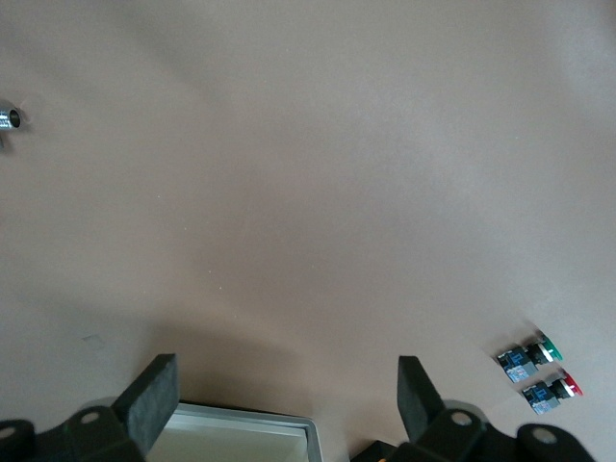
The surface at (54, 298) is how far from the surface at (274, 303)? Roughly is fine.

Approx. 25 cm.

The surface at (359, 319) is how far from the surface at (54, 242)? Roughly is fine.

Approx. 36 cm.

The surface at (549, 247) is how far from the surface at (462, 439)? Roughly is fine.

Approx. 44 cm.

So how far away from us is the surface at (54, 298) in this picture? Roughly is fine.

Approx. 41 cm.

